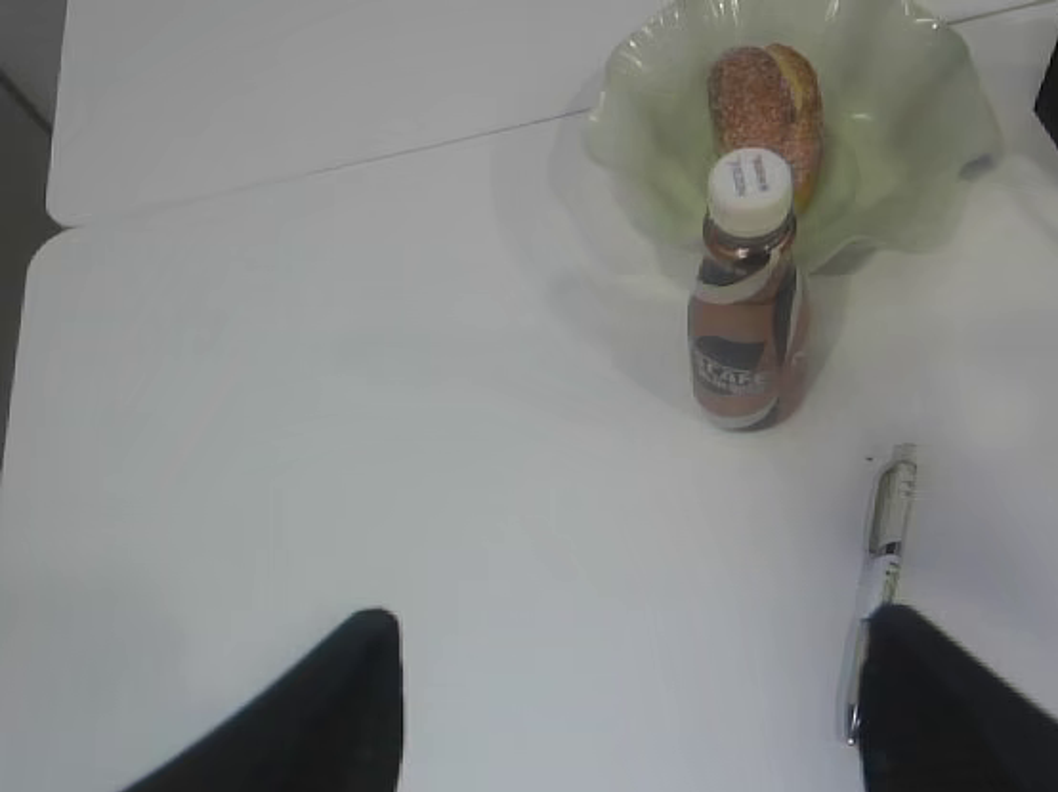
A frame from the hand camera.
grip width for the bottle - 46 millimeters
the bottle depth value - 397 millimeters
the pen seen at 898,481 / the bottle seen at 749,313 distance - 123 millimeters
